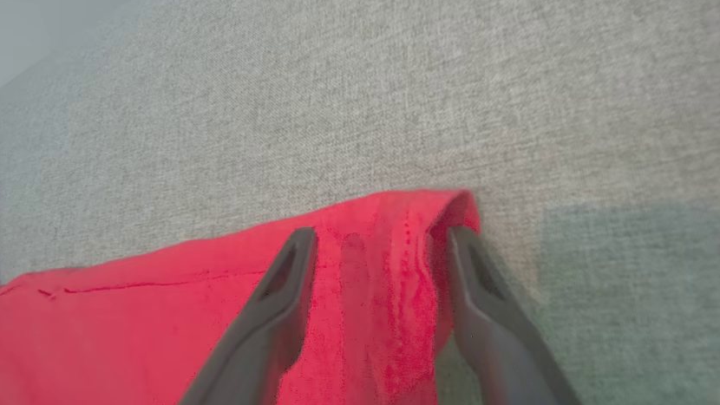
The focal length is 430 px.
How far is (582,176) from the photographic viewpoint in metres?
0.099

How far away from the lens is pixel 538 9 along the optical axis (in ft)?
0.375

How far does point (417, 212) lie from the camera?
106 millimetres

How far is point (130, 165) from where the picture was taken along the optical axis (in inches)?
7.59

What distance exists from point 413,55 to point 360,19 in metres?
0.028

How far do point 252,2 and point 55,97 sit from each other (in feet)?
0.513

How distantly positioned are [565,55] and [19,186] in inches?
11.16

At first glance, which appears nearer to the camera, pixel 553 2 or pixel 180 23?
pixel 553 2

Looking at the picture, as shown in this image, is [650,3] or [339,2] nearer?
[650,3]

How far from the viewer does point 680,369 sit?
8.3 cm

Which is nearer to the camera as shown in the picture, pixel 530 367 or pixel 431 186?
pixel 530 367

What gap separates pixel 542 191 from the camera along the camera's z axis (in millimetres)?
103

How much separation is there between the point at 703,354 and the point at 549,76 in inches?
2.79

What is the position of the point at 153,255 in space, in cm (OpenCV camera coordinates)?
(-7.9, 2.0, 16.7)

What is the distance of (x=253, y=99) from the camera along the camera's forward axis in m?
0.163

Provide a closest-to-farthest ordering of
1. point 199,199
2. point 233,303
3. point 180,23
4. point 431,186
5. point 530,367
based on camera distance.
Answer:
point 530,367 → point 431,186 → point 233,303 → point 199,199 → point 180,23

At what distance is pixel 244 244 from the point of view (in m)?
0.146

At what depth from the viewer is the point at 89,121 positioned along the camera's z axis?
222mm

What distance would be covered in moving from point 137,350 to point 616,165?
16.5 cm

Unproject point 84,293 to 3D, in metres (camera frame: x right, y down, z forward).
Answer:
(-0.115, 0.038, 0.182)

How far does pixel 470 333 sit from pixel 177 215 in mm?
128

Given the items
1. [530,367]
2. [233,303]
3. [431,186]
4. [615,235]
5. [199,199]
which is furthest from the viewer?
[199,199]

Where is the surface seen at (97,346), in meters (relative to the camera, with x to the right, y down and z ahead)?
(-0.102, 0.056, 0.170)
